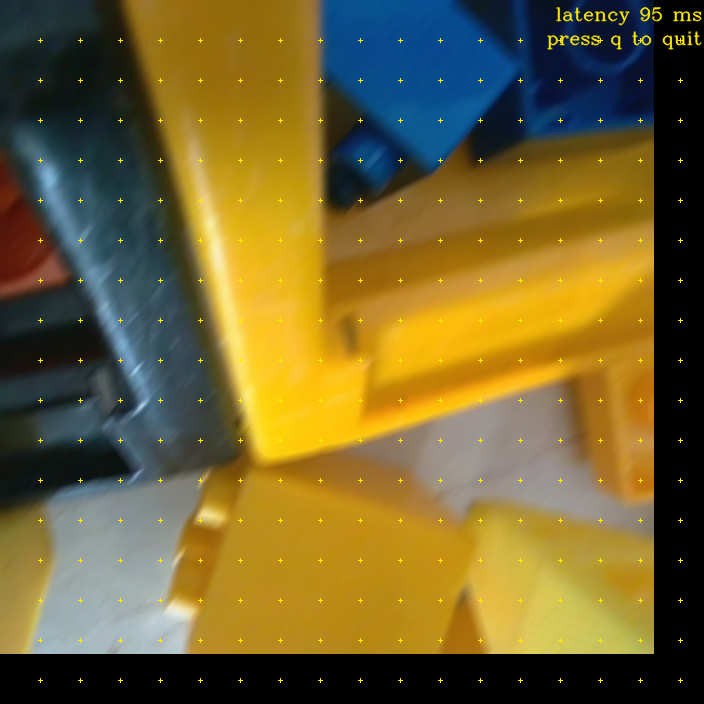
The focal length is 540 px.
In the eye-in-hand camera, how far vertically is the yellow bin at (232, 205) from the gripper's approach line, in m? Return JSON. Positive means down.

{"down_m": -0.063}

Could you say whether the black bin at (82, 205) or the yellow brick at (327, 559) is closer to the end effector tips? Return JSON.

{"value": "yellow brick"}

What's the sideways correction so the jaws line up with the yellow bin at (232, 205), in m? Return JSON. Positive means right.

{"right_m": -0.002}

